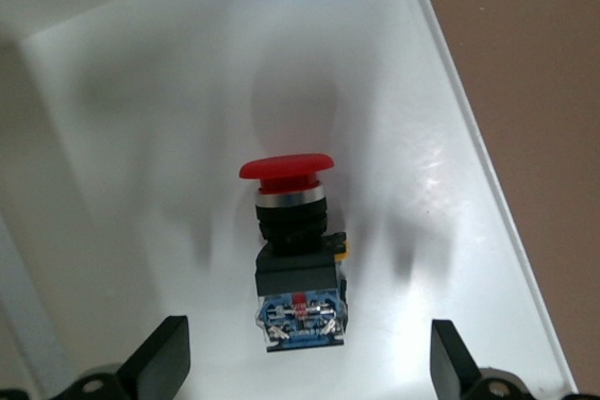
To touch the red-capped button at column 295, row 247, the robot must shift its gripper 1 centimeter to the left, 3 centimeters up and 2 centimeters forward.
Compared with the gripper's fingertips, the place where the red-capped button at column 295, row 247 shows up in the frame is higher.
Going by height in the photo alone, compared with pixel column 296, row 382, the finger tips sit higher.
